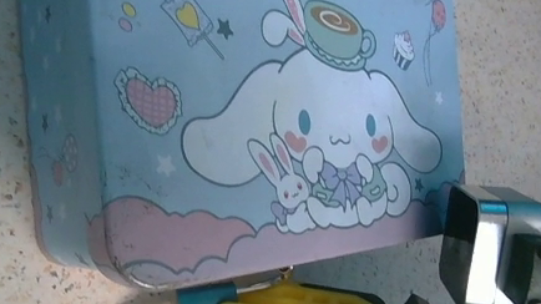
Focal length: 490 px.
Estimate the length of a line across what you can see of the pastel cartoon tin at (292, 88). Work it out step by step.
True size ≈ 18.0 cm
Endpoints: (26, 107), (458, 77)
Size in the image = √((458 − 26)² + (107 − 77)²) = 433 px
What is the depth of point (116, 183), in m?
0.121
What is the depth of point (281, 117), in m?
0.154
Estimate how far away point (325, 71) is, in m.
0.167
